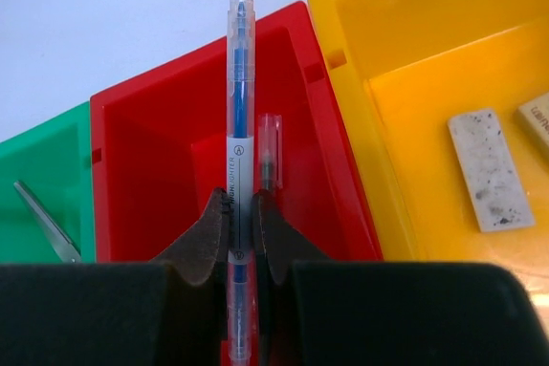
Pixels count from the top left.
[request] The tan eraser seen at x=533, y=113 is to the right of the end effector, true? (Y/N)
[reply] Y
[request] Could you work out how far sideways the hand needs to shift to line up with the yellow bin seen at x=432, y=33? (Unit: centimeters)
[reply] 9.1 cm right
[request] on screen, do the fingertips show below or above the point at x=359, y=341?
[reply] above
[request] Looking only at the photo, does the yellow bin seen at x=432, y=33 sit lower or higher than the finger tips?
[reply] higher
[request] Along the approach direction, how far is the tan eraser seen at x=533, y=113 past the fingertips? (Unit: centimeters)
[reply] 3.4 cm
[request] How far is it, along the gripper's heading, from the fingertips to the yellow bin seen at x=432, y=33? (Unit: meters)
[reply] 0.073 m
